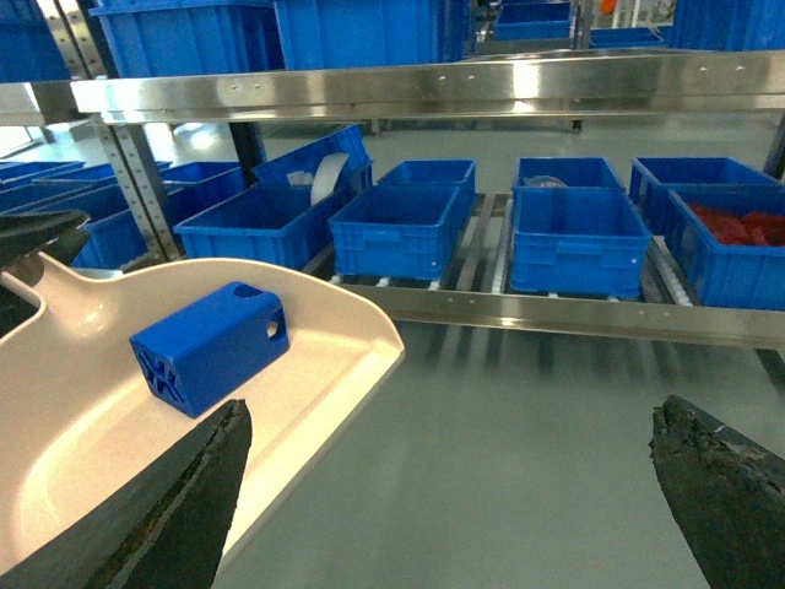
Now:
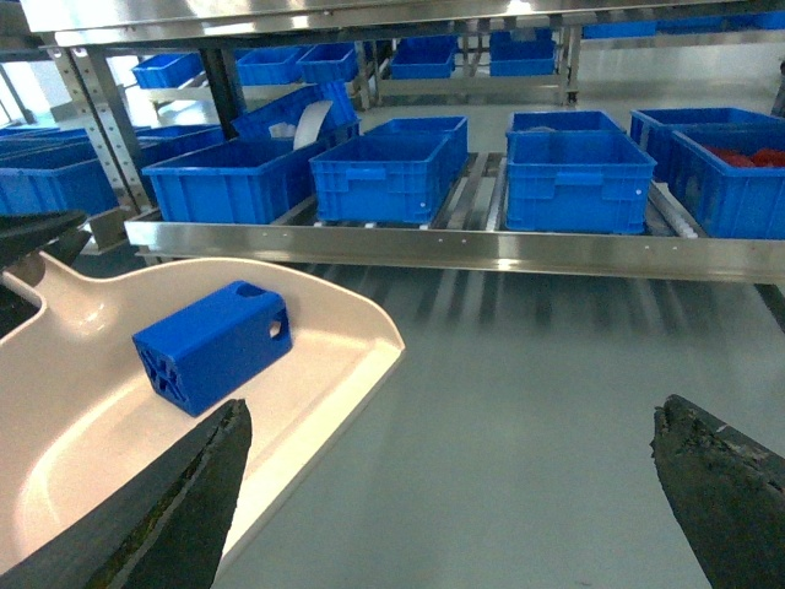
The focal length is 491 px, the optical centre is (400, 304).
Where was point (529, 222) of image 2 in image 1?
[532, 284]
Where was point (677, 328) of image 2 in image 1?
[671, 376]
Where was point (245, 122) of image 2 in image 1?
[265, 169]
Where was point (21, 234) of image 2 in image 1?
on the gripper
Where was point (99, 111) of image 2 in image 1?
[135, 172]
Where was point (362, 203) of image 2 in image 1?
[377, 260]
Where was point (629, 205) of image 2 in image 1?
[626, 272]
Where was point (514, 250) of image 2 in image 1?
[518, 311]
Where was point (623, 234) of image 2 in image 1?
[620, 299]
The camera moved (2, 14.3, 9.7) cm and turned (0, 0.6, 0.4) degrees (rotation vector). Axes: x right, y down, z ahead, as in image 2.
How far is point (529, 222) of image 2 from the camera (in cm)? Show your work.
Match in image 1: (532, 284)
Lens distortion: small
Corrected for the turn = (532, 284) rotated by (0, -0.6, -0.4) degrees = (526, 283)
Shift in y = 283 - 222 = 61 px
Pixels from centre = 283 - 304 = -21 px
Depth = (focal length · move down - pixels from centre · move ahead) / shift = (491 · 14.3 - (-21) · 9.7) / 61 = (7021.3 - (-203.7)) / 61 = 7225 / 61 = 118.4 cm
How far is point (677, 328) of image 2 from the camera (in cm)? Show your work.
Match in image 1: (671, 376)
Lens distortion: small
Corrected for the turn = (671, 376) rotated by (0, -0.6, -0.4) degrees = (665, 374)
Shift in y = 374 - 328 = 46 px
Pixels from centre = 374 - 304 = 70 px
Depth = (focal length · move down - pixels from centre · move ahead) / shift = (491 · 14.3 - 70 · 9.7) / 46 = (7021.3 - 679) / 46 = 6342.3 / 46 = 137.9 cm
